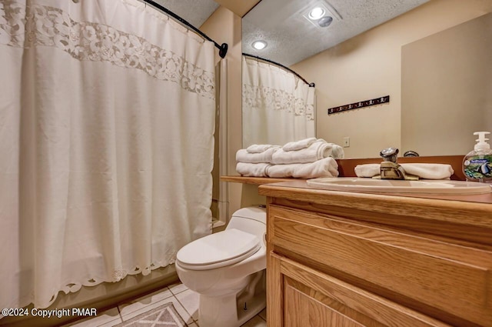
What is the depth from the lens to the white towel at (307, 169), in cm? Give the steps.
Opposite edges: (266, 171), (338, 166)
Physical size across the view ≈ 35.0 cm
Size in pixels = sqrt((338 - 266)^2 + (171 - 166)^2) = 72 px
Focal length ≈ 210 px
Distance from the camera = focal length * physical size / size in pixels = 210 * 35.0 / 72 = 102.1 cm
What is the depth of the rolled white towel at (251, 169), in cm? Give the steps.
Opposite edges: (236, 165), (270, 165)
Physical size across the view ≈ 22.0 cm
Size in pixels = 270 - 236 = 34 px
Distance from the camera = focal length * physical size / size in pixels = 210 * 22.0 / 34 = 135.9 cm
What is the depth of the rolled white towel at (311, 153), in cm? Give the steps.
Opposite edges: (271, 157), (342, 148)
Physical size across the view ≈ 36.5 cm
Size in pixels = sqrt((342 - 271)^2 + (157 - 148)^2) = 72 px
Distance from the camera = focal length * physical size / size in pixels = 210 * 36.5 / 72 = 106.5 cm
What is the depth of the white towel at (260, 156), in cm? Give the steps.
Opposite edges: (236, 152), (277, 149)
Physical size across the view ≈ 26.0 cm
Size in pixels = sqrt((277 - 236)^2 + (152 - 149)^2) = 41 px
Distance from the camera = focal length * physical size / size in pixels = 210 * 26.0 / 41 = 133.2 cm
